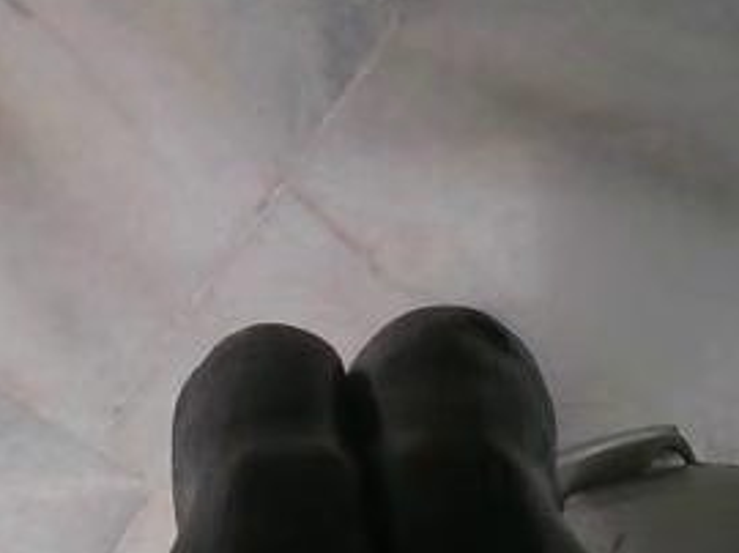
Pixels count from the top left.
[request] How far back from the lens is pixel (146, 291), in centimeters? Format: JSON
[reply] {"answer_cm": 63.2}
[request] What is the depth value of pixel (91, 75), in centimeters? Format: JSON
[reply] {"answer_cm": 63.0}
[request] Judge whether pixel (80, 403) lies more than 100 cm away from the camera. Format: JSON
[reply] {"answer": false}
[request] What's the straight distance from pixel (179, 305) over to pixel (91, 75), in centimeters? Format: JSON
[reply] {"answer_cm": 13.9}
